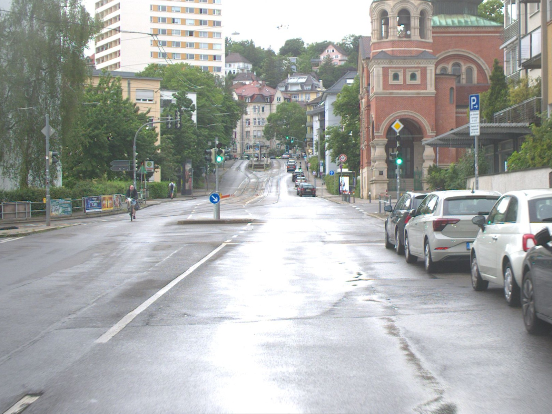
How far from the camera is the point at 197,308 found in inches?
629

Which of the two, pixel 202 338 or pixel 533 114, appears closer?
pixel 202 338

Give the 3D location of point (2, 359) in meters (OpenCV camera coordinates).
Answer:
(-2.62, 1.45, 11.33)

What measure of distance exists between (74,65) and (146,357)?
59.9 metres

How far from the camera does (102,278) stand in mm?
20846

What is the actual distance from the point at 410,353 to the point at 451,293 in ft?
21.8

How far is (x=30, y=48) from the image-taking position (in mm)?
68178

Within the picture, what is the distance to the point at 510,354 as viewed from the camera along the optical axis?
1169 centimetres

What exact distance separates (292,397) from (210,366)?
1.77m

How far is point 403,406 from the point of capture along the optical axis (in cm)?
902

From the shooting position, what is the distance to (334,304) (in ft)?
55.4

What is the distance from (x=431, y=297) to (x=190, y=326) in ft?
15.7

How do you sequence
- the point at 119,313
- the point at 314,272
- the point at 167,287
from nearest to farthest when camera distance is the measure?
1. the point at 119,313
2. the point at 167,287
3. the point at 314,272

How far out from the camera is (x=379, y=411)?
29.1 feet

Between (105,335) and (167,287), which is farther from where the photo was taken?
(167,287)

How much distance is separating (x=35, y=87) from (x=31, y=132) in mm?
3221

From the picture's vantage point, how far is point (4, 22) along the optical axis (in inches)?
2969

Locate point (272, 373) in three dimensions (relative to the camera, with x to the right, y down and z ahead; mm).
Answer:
(-28, 1468, 10475)

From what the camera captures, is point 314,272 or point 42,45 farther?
point 42,45

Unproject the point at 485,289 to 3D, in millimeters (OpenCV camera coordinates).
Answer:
(3067, 1200, 17293)

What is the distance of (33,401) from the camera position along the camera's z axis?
9.18m

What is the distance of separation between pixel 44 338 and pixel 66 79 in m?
58.5

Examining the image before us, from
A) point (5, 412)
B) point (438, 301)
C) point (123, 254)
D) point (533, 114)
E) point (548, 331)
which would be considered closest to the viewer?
point (5, 412)
